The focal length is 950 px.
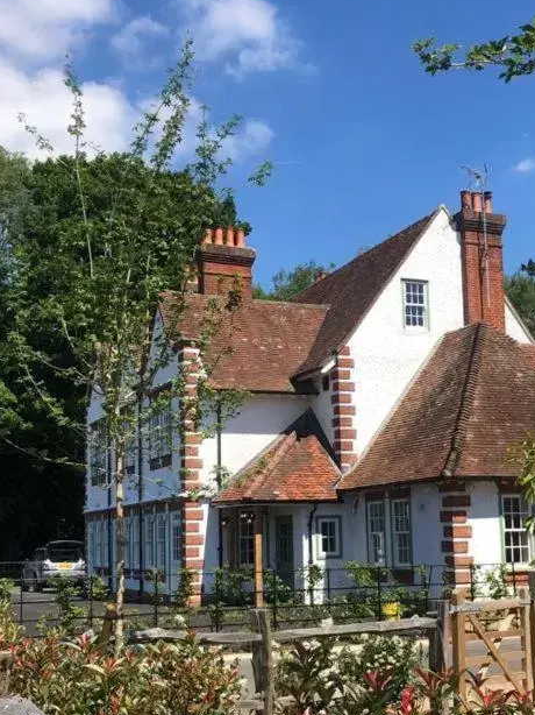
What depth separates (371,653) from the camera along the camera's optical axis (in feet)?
32.1

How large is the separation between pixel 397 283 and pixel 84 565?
67.2ft

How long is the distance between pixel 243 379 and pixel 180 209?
708 inches

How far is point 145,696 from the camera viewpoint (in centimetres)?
499

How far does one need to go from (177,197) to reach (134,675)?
5953 millimetres

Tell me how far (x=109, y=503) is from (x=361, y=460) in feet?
40.7

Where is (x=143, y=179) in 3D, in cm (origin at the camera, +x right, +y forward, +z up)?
(-128, 1009, 183)

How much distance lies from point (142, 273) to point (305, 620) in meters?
11.6

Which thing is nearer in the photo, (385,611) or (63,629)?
(63,629)

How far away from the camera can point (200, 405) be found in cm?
1019

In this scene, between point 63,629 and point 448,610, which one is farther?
point 448,610

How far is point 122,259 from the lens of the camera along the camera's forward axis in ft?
31.4

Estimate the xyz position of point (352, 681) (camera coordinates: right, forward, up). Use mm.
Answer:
(401, 4345, -1524)

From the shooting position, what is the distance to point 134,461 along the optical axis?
33.1m

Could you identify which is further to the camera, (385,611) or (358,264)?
(358,264)

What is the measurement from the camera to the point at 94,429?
10.5 m

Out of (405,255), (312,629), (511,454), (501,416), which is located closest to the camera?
(511,454)

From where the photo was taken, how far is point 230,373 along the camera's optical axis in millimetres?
27914

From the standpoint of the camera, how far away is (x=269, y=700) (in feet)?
28.9

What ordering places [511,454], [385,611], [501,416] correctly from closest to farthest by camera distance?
[511,454], [385,611], [501,416]

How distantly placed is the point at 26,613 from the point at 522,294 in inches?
1804

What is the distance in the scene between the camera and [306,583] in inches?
998

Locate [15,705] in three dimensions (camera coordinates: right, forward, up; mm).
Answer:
(-1222, 4562, -1684)
